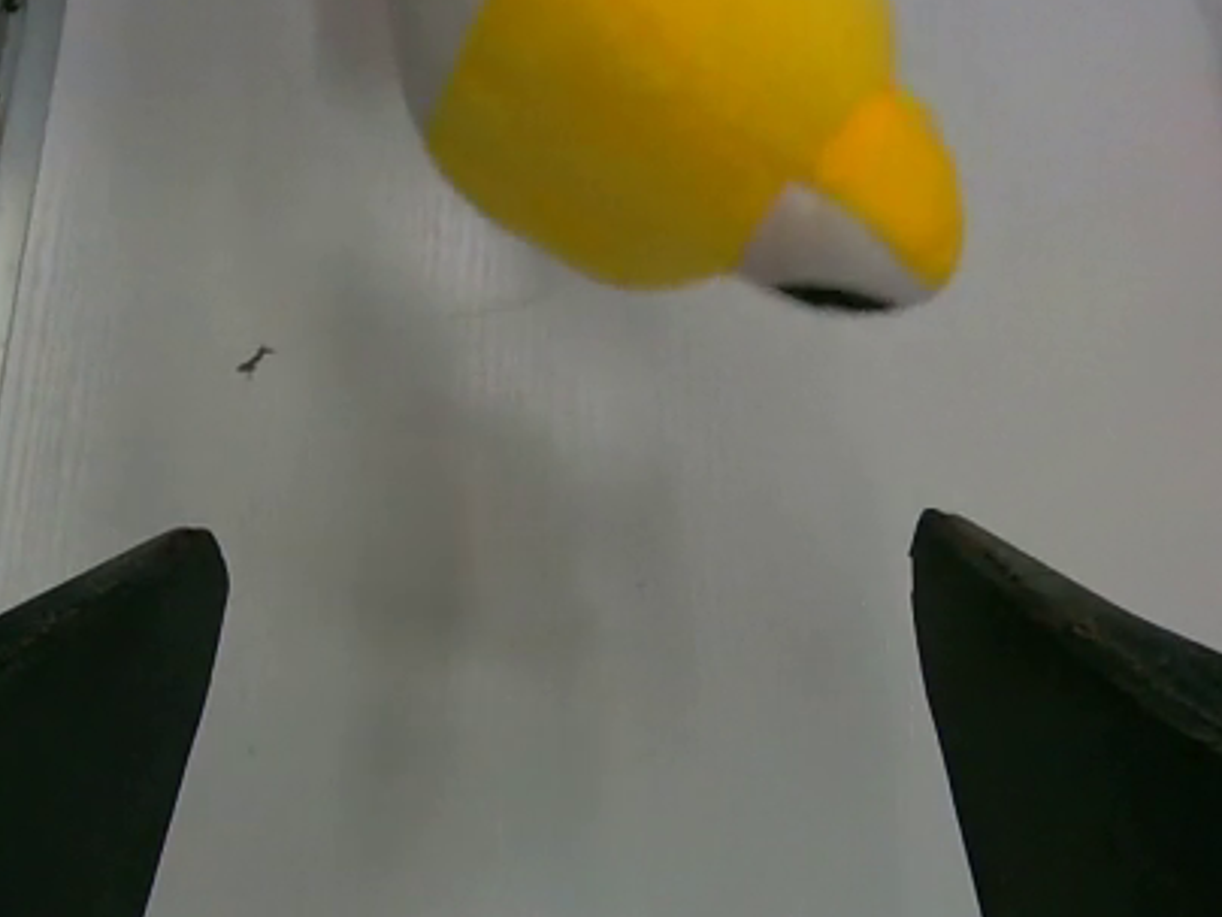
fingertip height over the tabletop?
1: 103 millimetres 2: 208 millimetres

2

